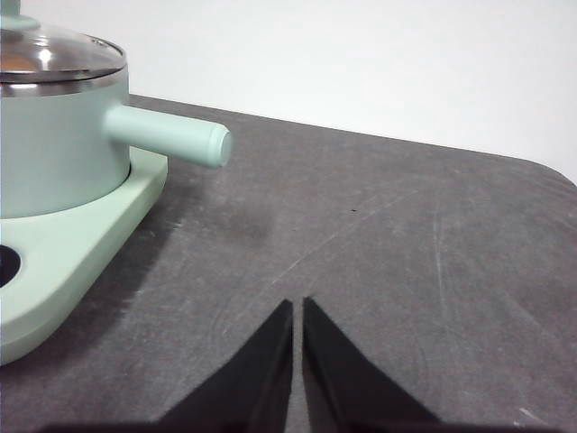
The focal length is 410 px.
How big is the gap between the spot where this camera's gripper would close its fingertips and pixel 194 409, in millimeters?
56

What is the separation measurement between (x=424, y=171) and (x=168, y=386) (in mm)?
484

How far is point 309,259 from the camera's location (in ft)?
1.225

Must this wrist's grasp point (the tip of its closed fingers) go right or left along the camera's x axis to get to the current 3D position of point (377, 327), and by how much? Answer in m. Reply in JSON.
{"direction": "right", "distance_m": 0.061}

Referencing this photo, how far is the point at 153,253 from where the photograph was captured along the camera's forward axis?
13.61 inches

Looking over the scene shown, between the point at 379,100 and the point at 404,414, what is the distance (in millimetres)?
675

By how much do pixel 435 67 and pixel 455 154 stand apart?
0.490 feet

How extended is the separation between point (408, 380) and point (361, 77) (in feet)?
1.729

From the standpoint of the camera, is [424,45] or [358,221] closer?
[358,221]

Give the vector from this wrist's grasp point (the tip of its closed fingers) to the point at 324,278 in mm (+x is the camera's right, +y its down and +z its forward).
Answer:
(24, 25, 229)

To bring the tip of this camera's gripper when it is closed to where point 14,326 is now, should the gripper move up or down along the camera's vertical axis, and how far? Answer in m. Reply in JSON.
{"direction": "down", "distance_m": 0.025}

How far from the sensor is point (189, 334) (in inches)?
10.93

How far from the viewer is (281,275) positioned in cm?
34.7

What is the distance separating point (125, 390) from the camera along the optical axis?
236mm

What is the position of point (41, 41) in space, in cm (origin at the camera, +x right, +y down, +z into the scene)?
(-16.9, -11.6, 27.2)

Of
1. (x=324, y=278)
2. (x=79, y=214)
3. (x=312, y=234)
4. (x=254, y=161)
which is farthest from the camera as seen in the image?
(x=254, y=161)

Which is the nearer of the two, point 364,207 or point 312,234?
point 312,234

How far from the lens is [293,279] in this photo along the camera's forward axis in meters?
0.345

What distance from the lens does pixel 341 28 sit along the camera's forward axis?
0.641 metres

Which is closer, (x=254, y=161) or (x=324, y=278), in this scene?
(x=324, y=278)

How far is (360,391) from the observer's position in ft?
0.243

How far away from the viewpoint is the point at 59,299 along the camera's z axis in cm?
22.6

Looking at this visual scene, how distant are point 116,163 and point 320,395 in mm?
274

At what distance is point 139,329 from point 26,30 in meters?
0.213

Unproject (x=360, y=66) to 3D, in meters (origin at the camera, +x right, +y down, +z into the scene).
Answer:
(0.105, -0.243, 0.666)

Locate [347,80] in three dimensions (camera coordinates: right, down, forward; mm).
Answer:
(86, -224, 679)

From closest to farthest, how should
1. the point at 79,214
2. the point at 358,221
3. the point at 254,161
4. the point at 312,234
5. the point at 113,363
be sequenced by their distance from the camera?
the point at 113,363 < the point at 79,214 < the point at 312,234 < the point at 358,221 < the point at 254,161
